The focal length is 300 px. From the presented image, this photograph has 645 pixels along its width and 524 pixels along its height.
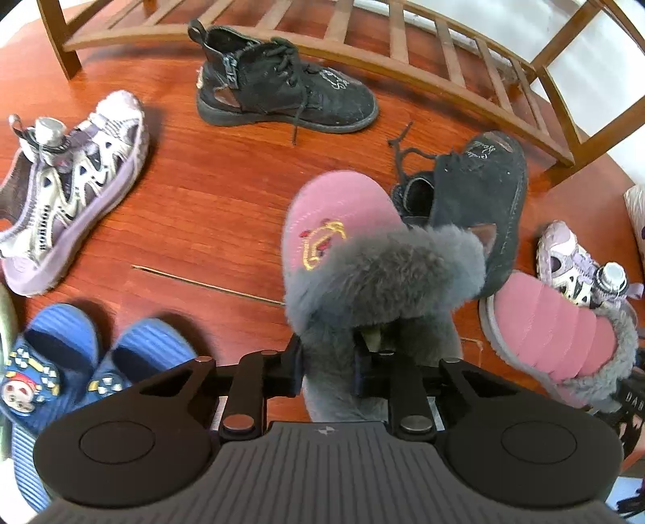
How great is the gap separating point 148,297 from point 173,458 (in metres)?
0.177

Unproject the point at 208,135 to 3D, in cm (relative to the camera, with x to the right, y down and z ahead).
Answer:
(-10.9, -11.6, 23.7)

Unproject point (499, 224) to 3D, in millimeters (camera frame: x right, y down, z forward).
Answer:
(126, -30, 199)

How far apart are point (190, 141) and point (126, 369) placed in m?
0.194

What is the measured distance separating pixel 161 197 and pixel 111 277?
75mm

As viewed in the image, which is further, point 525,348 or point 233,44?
point 525,348

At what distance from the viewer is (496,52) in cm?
34.1

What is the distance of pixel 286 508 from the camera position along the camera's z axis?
0.122 feet

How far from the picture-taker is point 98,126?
17.3 centimetres

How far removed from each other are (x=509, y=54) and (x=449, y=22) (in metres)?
0.117

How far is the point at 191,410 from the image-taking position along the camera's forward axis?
2.54 inches

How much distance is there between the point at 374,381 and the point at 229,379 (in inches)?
1.81

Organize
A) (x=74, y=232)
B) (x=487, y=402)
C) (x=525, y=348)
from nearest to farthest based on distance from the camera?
(x=487, y=402)
(x=74, y=232)
(x=525, y=348)

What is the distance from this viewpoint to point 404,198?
0.748 feet

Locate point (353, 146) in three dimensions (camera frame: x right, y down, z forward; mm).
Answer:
(22, -109, 265)

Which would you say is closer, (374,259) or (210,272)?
(374,259)

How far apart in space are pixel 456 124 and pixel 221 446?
37.6 cm

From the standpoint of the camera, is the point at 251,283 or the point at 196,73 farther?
the point at 196,73

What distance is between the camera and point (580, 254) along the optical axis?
24.9 centimetres

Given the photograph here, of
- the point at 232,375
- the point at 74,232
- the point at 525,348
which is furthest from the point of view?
the point at 525,348

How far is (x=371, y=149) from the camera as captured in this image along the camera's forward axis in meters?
0.269

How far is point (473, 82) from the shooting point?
359 millimetres

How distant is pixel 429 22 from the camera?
0.364 meters
